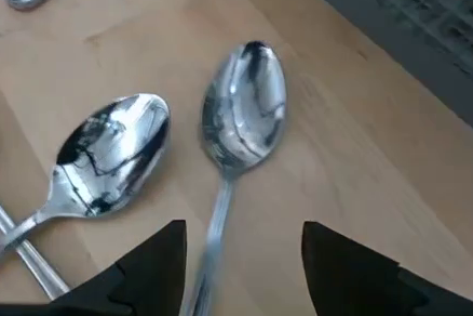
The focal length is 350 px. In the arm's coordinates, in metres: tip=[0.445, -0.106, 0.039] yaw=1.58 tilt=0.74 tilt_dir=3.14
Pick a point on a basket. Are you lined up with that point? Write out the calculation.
Basket: at (471, 45)
Where the gripper would land, going straight down: (236, 252)
Offset right in the image ~ 0.110 m
Offset up in the image ~ 0.091 m
Image right, in the arm's axes = (cos(yaw), sin(yaw)) = (cos(1.58), sin(1.58)) = (-0.009, 1.000)
Image up, in the arm's axes = (-sin(yaw), cos(yaw)) = (-1.000, -0.009)
Move = offset right * image right + offset up * image up = 0.110 * (-0.009, 1.000) + 0.091 * (-1.000, -0.009) = (-0.092, 0.109) m
New position = tip + move = (0.445, -0.106) + (-0.092, 0.109) = (0.353, 0.003) m
Length of the move = sqrt((-0.092)**2 + 0.109**2) = 0.143 m
Lined up (within 0.02 m)? 0.143 >= 0.02, so no
